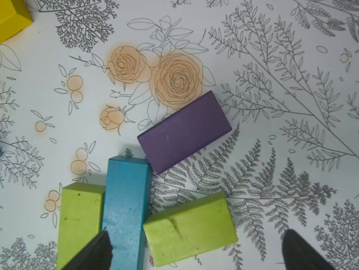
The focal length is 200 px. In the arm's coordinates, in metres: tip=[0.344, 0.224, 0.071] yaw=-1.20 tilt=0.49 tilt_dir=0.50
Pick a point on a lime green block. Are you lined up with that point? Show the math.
Lime green block: at (189, 228)
Where the gripper would land: (199, 205)
Offset right in the image ≈ -0.007 m
Offset up in the image ≈ -0.015 m
Image right, in the arm's axes = (cos(yaw), sin(yaw)) = (cos(-1.20), sin(-1.20)) = (0.362, -0.932)
Image up, in the arm's axes = (-sin(yaw), cos(yaw)) = (0.932, 0.362)
Move = offset right × image right + offset up × image up = -0.007 × (0.362, -0.932) + (-0.015) × (0.932, 0.362) = (-0.017, 0.001) m
New position = tip + move = (0.344, 0.224) + (-0.017, 0.001) = (0.327, 0.225) m
Length of the move = √((-0.017)² + 0.001²) = 0.017 m
Lined up (within 0.02 m)? 0.017 < 0.02, so yes
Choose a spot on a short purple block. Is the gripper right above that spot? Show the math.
Short purple block: at (184, 131)
Where the gripper would land: (199, 205)
Offset right in the image ≈ -0.010 m
Offset up in the image ≈ 0.048 m
Image right, in the arm's axes = (cos(yaw), sin(yaw)) = (cos(-1.20), sin(-1.20)) = (0.362, -0.932)
Image up, in the arm's axes = (-sin(yaw), cos(yaw)) = (0.932, 0.362)
Move = offset right × image right + offset up × image up = -0.010 × (0.362, -0.932) + 0.048 × (0.932, 0.362) = (0.041, 0.027) m
New position = tip + move = (0.344, 0.224) + (0.041, 0.027) = (0.385, 0.251) m
Length of the move = √(0.041² + 0.027²) = 0.049 m
Lined up (within 0.02 m)? 0.049 ≥ 0.02, so no
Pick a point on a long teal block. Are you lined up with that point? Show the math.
Long teal block: at (125, 225)
Where the gripper would land: (199, 205)
Offset right in the image ≈ -0.053 m
Offset up in the image ≈ -0.015 m
Image right, in the arm's axes = (cos(yaw), sin(yaw)) = (cos(-1.20), sin(-1.20)) = (0.362, -0.932)
Image up, in the arm's axes = (-sin(yaw), cos(yaw)) = (0.932, 0.362)
Move = offset right × image right + offset up × image up = -0.053 × (0.362, -0.932) + (-0.015) × (0.932, 0.362) = (-0.033, 0.044) m
New position = tip + move = (0.344, 0.224) + (-0.033, 0.044) = (0.311, 0.268) m
Length of the move = √((-0.033)² + 0.044²) = 0.055 m
Lined up (within 0.02 m)? 0.055 ≥ 0.02, so no
